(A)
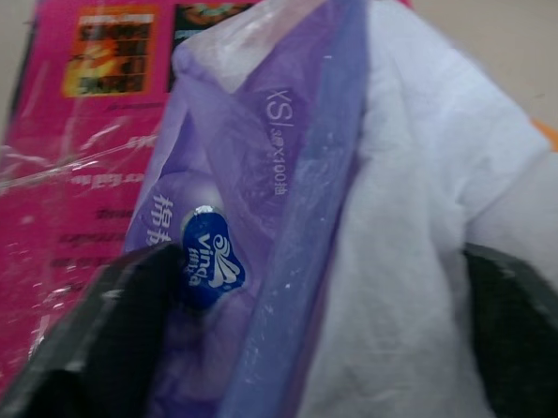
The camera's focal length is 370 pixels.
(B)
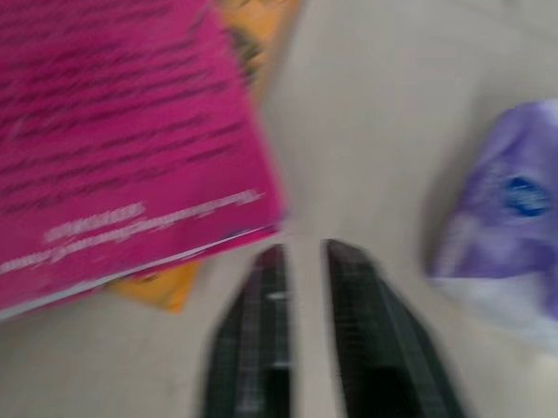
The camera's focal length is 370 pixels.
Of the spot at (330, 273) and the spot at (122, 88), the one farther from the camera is the spot at (122, 88).
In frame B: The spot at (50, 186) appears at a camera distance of 0.125 m.
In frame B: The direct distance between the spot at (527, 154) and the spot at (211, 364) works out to 0.174 m.
